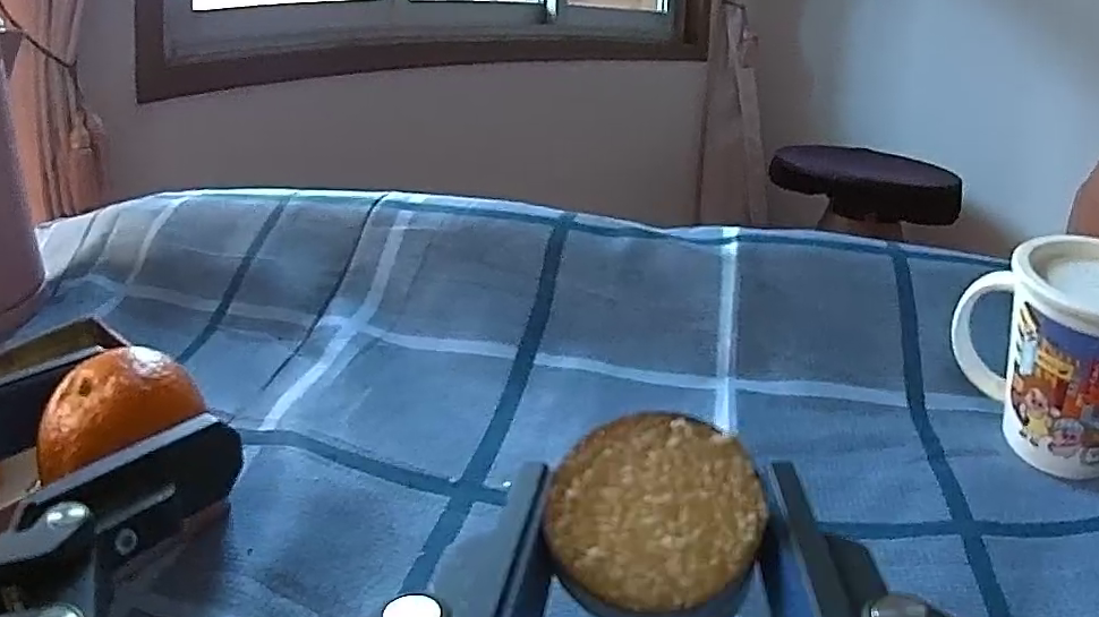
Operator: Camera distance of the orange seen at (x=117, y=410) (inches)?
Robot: About 4 inches
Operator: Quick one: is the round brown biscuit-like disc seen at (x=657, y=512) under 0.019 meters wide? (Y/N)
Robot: N
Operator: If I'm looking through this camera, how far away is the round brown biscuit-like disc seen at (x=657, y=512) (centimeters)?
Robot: About 10 centimeters
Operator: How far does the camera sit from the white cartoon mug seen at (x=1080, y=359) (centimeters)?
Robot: About 26 centimeters
